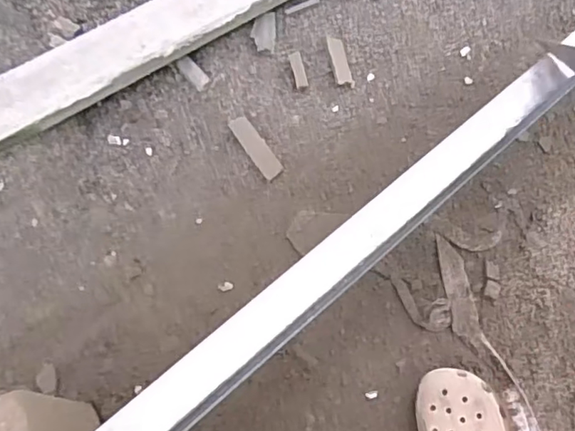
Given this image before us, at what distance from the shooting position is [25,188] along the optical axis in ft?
2.813

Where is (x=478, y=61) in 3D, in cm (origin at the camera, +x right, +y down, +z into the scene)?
(32.0, -25.7, 91.5)

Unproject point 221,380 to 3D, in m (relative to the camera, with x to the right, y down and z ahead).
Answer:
(-0.057, 0.151, 0.532)

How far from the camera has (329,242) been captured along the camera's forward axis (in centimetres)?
56.7

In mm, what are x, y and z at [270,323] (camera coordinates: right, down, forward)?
(-14, 103, 547)

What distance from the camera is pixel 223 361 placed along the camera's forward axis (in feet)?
1.762

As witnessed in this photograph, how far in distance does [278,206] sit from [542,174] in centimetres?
40.9

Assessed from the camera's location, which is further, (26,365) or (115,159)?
(115,159)

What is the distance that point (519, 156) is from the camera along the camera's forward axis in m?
0.847

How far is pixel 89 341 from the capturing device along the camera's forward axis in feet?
2.618

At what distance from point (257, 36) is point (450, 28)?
12.77 inches

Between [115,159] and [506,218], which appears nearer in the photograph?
[506,218]

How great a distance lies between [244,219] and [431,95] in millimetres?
356

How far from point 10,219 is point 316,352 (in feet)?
1.480

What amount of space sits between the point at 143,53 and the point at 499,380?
0.679 meters

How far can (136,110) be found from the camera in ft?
3.058

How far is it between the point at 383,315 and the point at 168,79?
1.642 ft

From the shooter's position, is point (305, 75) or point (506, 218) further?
point (305, 75)

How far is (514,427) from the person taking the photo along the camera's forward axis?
69.3cm

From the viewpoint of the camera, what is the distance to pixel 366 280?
2.623 feet

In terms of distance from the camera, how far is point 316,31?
944mm
